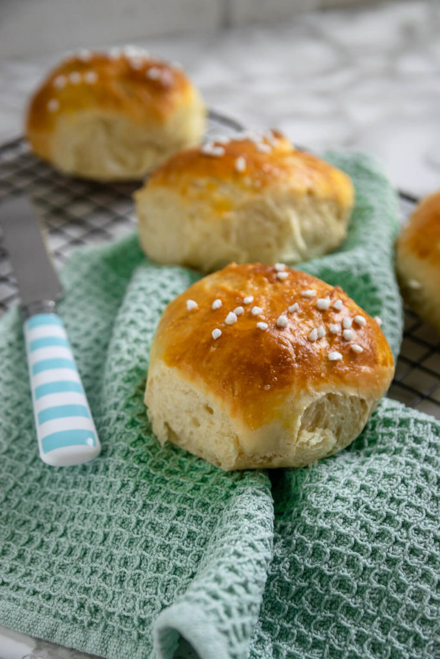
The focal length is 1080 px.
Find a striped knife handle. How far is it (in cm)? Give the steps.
Location: (58, 394)
Opposite edges: (39, 314), (74, 463)
Size in pixels = √((74 − 39)² + (463 − 314)²) = 153 px
Real size ≈ 6.1 cm
Distance = focal length × real size / size in pixels = 1080 × 6.1 / 153 = 43.1 cm
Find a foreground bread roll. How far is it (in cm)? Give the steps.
Location: (264, 368)
Opposite edges: (147, 380), (390, 358)
Size in pixels = √((390 − 147)² + (380 − 358)²) = 244 px
Real size ≈ 9.3 cm
Distance = focal length × real size / size in pixels = 1080 × 9.3 / 244 = 41.2 cm
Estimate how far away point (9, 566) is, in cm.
39.7
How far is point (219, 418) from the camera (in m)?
0.403
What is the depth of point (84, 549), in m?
0.397
